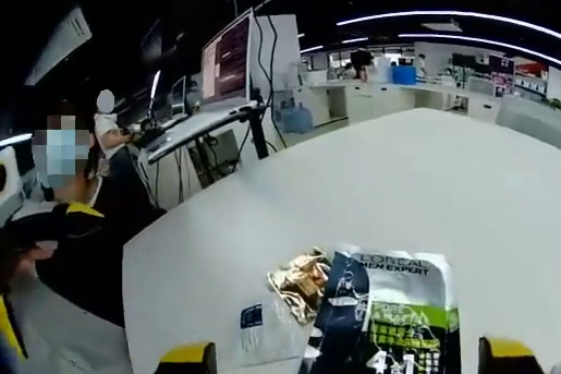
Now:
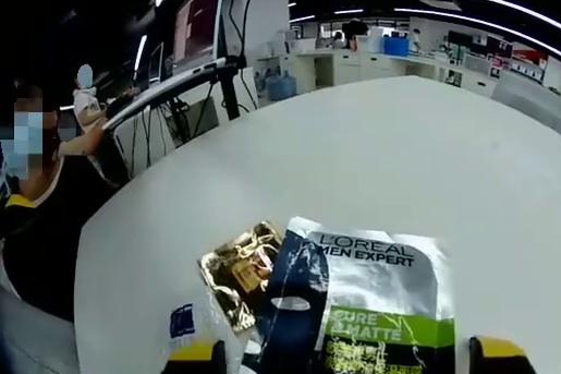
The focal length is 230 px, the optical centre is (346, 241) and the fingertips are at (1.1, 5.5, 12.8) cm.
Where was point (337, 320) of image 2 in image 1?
[376, 310]
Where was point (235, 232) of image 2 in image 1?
[293, 254]
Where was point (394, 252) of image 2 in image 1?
[414, 265]
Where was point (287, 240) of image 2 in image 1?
[336, 259]
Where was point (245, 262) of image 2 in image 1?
[305, 275]
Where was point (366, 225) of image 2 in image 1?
[392, 246]
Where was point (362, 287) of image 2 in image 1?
[393, 288]
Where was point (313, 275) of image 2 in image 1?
[357, 282]
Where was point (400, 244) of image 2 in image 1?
[418, 260]
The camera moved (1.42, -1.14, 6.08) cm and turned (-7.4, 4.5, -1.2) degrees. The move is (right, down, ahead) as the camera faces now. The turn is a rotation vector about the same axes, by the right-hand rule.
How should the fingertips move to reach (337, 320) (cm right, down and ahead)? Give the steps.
Match in image 1: (376, 310)
Lens distortion: small
With the camera's turn undone = (376, 310) rotated by (7.4, -4.5, 1.2) degrees = (356, 279)
Disparity in y = 279 - 320 = -41 px
Pixels from centre = 279 - 241 = 38 px
Depth = (focal length * move down - pixels from centre * move ahead) / disparity = (230 * (-1.14) - 38 * 6.08) / (-41) = (-262.2 - 231.04) / (-41) = -493.24 / (-41) = 12.0 cm
Right of the camera ≈ -0.5 cm
Down from the camera ≈ 4.3 cm
From the fingertips = (right, down, depth) - fingertips = (-0.5, 4.3, 12.0) - (1.1, 5.5, 12.8) = (-1.6, -1.2, -0.8) cm
Between the fingers? maybe
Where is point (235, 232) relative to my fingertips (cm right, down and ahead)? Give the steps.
Match in image 1: (293, 254)
Lens distortion: too large to triangulate
Depth ≈ 17.2 cm
Right of the camera ≈ -9.0 cm
Down from the camera ≈ -0.7 cm
From the fingertips = (right, down, depth) - fingertips = (-9.0, -0.7, 17.2) - (1.1, 5.5, 12.8) = (-10.1, -6.2, 4.4) cm
Between the fingers? no
